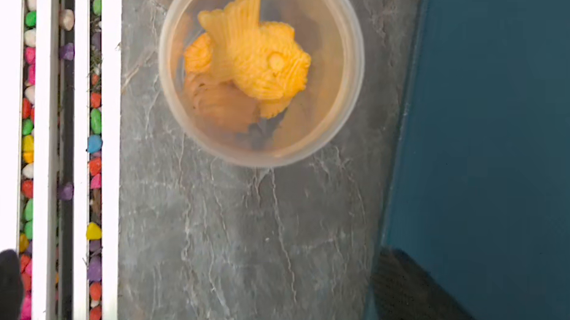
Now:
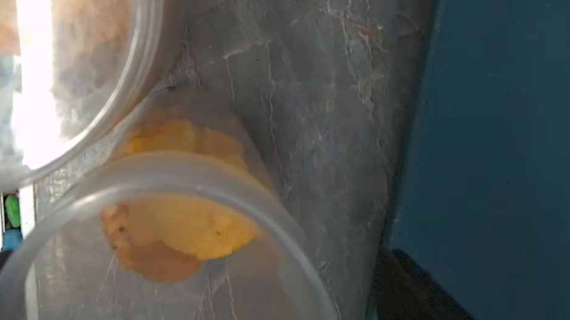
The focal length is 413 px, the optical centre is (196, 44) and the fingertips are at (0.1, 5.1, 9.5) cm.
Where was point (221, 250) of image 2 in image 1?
[275, 97]
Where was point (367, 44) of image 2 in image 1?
out of view
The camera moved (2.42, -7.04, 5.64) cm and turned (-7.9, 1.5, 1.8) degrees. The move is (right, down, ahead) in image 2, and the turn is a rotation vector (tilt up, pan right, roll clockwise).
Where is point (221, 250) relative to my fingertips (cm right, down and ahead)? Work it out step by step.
Match in image 1: (275, 97)
Lens distortion: small
With the camera's turn undone = (275, 97) rotated by (7.9, -1.5, -1.8) degrees = (264, 37)
Disparity in y = 37 - 250 = -213 px
Pixels from centre = 37 - 44 = -7 px
Depth = (focal length × move down - pixels from centre × move ahead) / disparity = (413 × (-7.04) - (-7) × 5.64) / (-213) = (-2907.52 - (-39.48)) / (-213) = -2868.04 / (-213) = 13.5 cm
Right of the camera ≈ 0.8 cm
Down from the camera ≈ 6.3 cm
Offset = (right, down, depth) - fingertips = (0.8, 6.3, 13.5) - (0.1, 5.1, 9.5) = (0.7, 1.2, 4.0) cm
Is that point where the fingertips would close? no
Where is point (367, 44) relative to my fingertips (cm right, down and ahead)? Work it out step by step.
Match in image 1: out of view, so can't triangulate
Depth by eye ≈ 19.2 cm
Right of the camera = (x - centre x) × depth / focal length = (367 - 196) × 19.2 / 413 = 7.9 cm
Down from the camera = (y - centre y) × depth / focal length = (44 - 44) × 19.2 / 413 = 0.0 cm
Offset = (right, down, depth) - fingertips = (7.9, 0.0, 19.2) - (0.1, 5.1, 9.5) = (7.8, -5.1, 9.7) cm
Is that point where the fingertips would close? no
